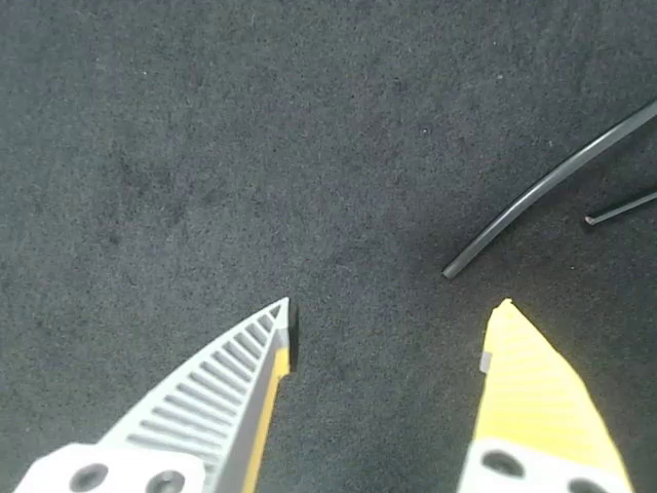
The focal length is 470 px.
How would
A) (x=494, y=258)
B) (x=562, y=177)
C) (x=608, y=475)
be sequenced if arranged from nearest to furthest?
1. (x=608, y=475)
2. (x=562, y=177)
3. (x=494, y=258)

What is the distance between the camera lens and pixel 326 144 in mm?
179

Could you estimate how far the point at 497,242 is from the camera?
0.587 feet

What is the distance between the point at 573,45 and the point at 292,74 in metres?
0.10

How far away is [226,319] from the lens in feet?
0.64

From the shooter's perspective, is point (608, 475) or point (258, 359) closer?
point (608, 475)

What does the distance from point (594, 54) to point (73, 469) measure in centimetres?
19.2

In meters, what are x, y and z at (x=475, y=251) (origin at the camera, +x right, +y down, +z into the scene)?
(0.060, 0.004, 0.178)

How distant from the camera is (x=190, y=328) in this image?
19.8 centimetres

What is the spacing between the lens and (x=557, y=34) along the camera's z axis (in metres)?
0.17

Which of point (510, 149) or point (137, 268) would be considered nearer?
point (510, 149)

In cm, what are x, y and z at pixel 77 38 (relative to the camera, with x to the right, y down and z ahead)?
(-9.3, -7.9, 18.2)

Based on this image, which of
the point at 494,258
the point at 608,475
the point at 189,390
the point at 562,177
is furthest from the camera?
the point at 494,258

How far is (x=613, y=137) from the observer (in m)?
0.15

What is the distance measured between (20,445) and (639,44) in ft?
0.99

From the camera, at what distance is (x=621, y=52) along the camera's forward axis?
164 mm

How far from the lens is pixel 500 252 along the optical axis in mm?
179

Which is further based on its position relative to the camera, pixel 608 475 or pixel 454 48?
pixel 454 48

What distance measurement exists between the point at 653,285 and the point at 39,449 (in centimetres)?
26.8

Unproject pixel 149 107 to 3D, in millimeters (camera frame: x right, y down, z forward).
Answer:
(-66, -52, 184)

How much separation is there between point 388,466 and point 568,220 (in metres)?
0.12

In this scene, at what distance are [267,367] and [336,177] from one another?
0.09 meters

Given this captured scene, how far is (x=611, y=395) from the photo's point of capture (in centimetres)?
18.5
